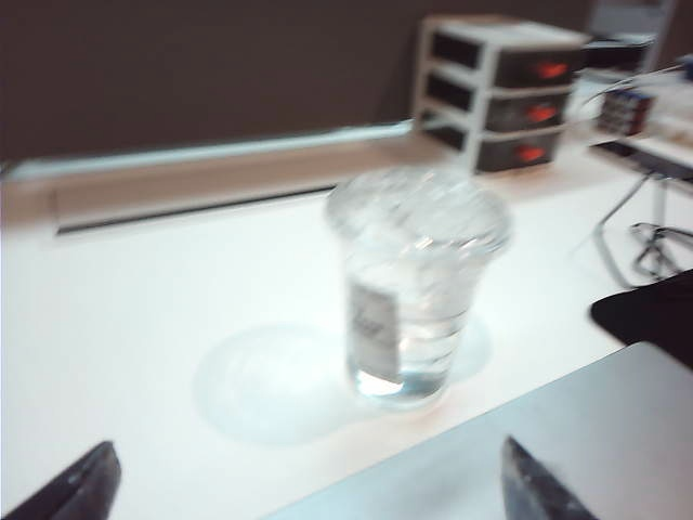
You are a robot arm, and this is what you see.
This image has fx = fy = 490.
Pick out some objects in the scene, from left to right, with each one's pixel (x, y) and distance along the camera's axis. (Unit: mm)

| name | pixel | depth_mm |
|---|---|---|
| clear plastic cup | [418, 243] | 224 |
| white drawer organizer | [495, 90] | 545 |
| silver laptop | [616, 431] | 264 |
| rubik's cube | [624, 112] | 766 |
| black metal stand | [655, 261] | 458 |

